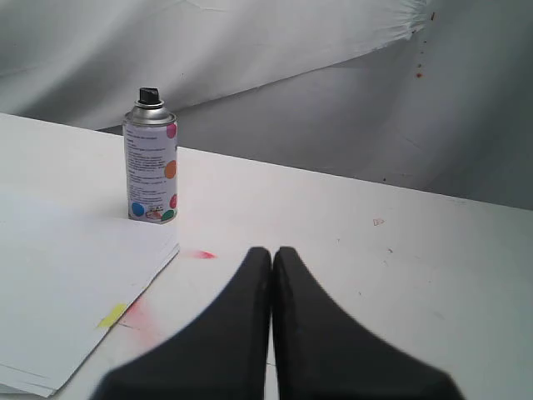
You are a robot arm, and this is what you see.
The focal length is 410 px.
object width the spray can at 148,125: 6 centimeters
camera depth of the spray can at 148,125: 46 centimeters
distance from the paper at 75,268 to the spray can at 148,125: 17 centimeters
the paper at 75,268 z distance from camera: 42 centimeters
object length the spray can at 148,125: 16 centimeters
